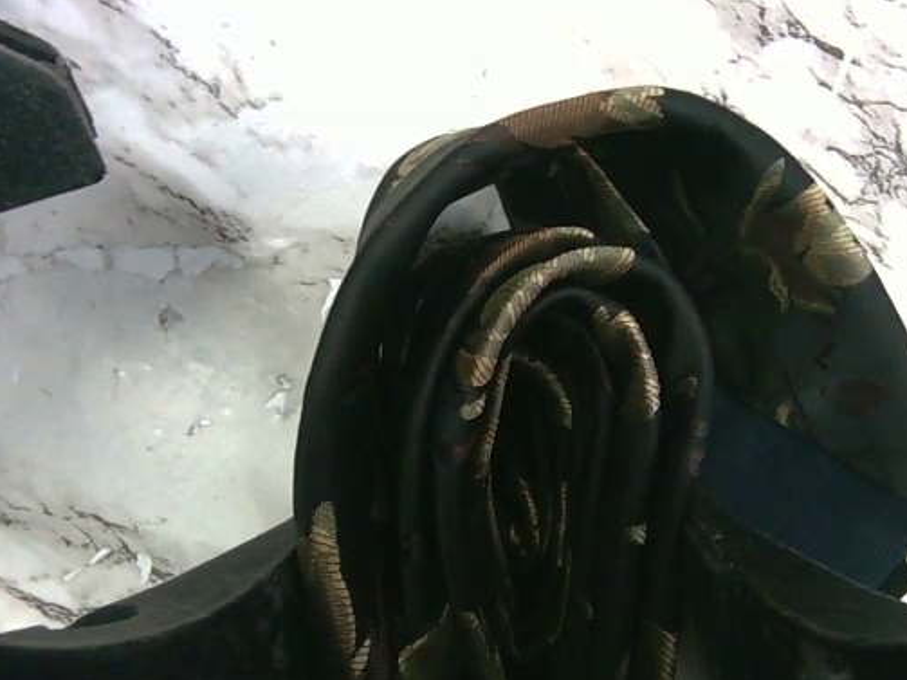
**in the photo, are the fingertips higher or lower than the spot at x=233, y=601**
Higher

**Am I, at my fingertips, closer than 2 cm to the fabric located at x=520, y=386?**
Nope

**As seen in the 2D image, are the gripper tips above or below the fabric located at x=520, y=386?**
Below

